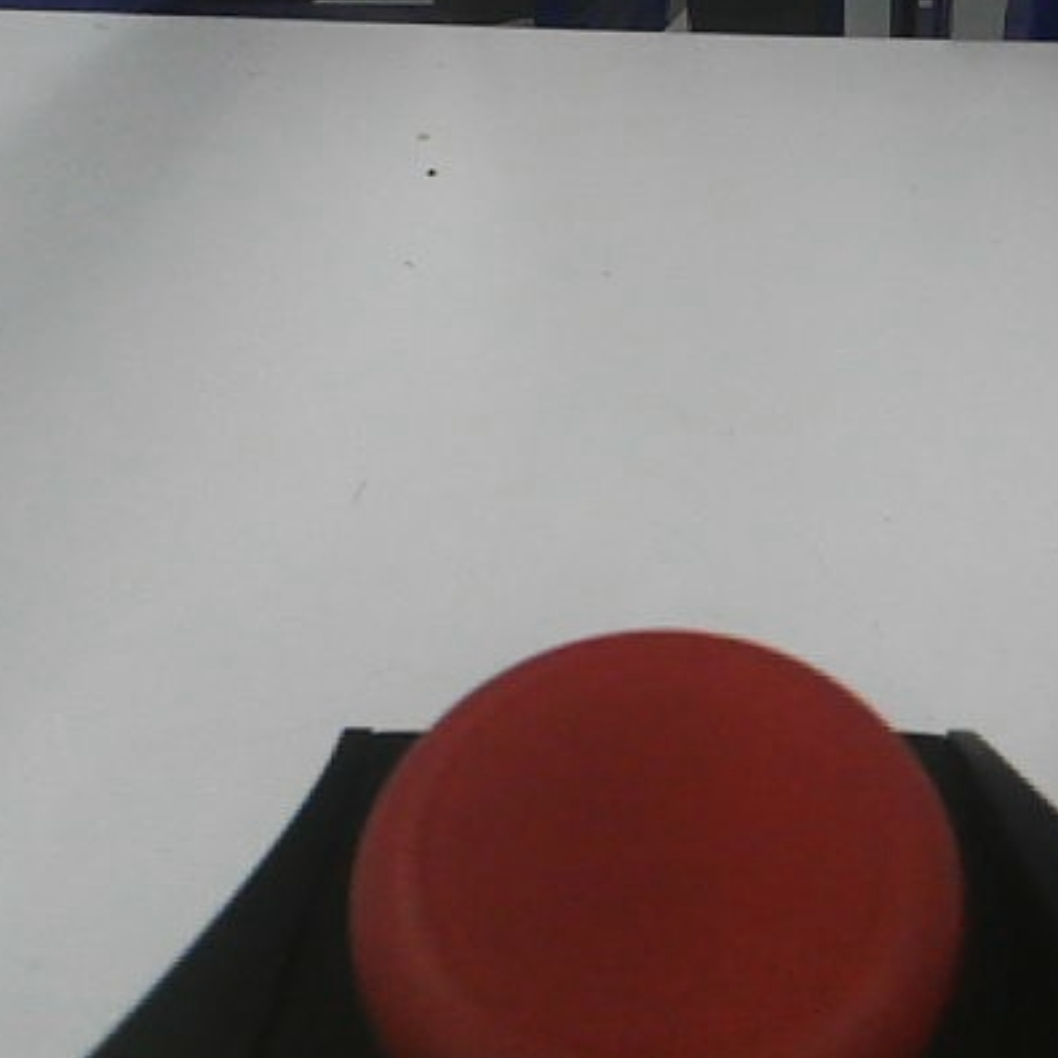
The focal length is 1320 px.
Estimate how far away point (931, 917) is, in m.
0.079
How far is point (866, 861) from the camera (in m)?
0.082
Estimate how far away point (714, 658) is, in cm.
9.6
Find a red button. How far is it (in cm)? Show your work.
Position in the image: (655, 883)
Edge pixels: (351, 896), (960, 896)
Size in the image = 960 - 351 = 609 px
Real size ≈ 3.7 cm
Distance from the camera = focal length · real size / size in the image = 1320 · 3.7 / 609 = 8.0 cm
